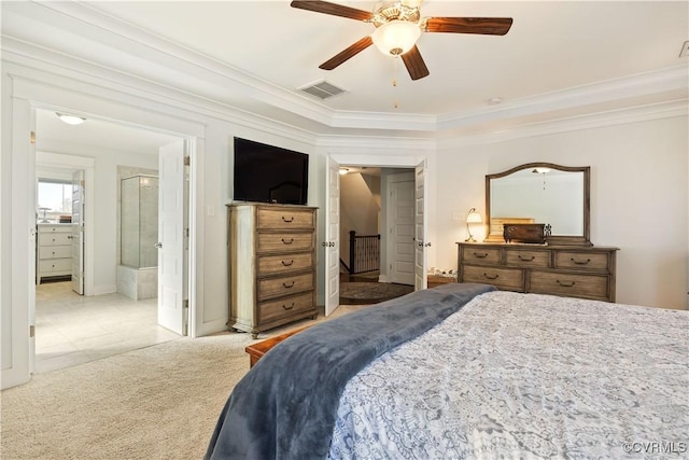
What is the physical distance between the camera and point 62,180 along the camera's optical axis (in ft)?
24.1

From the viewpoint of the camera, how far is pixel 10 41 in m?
2.27

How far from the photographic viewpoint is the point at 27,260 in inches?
95.8

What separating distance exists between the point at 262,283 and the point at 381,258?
12.1 feet

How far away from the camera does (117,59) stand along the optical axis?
8.33 ft

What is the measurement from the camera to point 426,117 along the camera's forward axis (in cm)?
429

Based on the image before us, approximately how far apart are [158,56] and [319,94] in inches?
61.0

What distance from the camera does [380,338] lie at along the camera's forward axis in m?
1.25

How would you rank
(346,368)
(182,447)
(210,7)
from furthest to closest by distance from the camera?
1. (210,7)
2. (182,447)
3. (346,368)

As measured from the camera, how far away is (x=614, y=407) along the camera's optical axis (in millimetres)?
858

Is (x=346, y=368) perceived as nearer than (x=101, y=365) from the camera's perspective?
Yes

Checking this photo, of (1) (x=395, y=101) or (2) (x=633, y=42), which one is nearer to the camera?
(2) (x=633, y=42)

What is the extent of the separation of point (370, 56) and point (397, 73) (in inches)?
15.8

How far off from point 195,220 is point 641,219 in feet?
15.4

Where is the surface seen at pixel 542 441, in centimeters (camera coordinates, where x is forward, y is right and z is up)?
(76, 45, -48)

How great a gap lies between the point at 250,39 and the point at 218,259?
2180 millimetres

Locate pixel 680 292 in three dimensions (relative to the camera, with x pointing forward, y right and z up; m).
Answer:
(3.36, 3.39, -0.63)

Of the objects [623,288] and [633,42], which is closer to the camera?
[633,42]

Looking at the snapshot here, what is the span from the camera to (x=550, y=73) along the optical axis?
3.10 meters

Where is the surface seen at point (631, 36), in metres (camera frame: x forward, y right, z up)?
(2.50, 2.16, 1.46)

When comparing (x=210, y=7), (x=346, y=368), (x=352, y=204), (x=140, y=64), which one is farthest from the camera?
(x=352, y=204)

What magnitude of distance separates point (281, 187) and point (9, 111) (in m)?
2.36

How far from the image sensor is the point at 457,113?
4.15 meters
